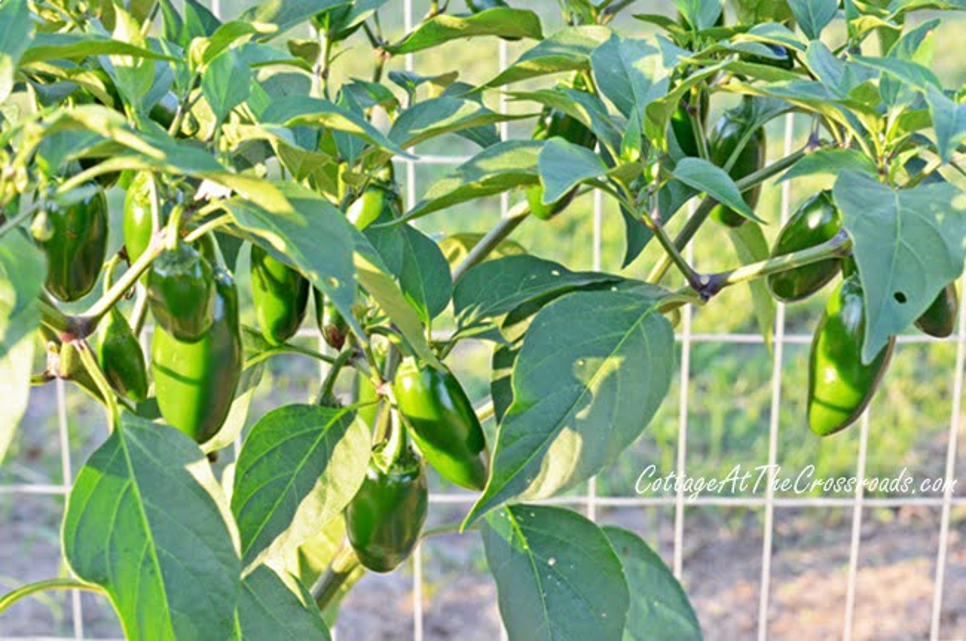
Prompt: What depth would a depth sensor at the camera report for the green pepper @ (201, 368)?
(A) 816 mm (B) 542 mm (C) 360 mm (D) 239 mm
Response: A

Prompt: How far away does the green leaf @ (578, 391) sit from the point where this was shot?
(A) 802 mm (B) 458 mm
Response: A

Prompt: Please estimate the real-world length of the green leaf @ (578, 391), taking its longest visible dimension.
(A) 67 mm (B) 118 mm (C) 38 mm
Response: B

Prompt: What would you say the width of the green pepper @ (201, 368) is?
(A) 36 mm (B) 68 mm (C) 20 mm (D) 11 mm
Response: A

Prompt: Compared to 90 mm, is the green leaf @ (578, 391) wider?
(A) Yes (B) No
Response: B

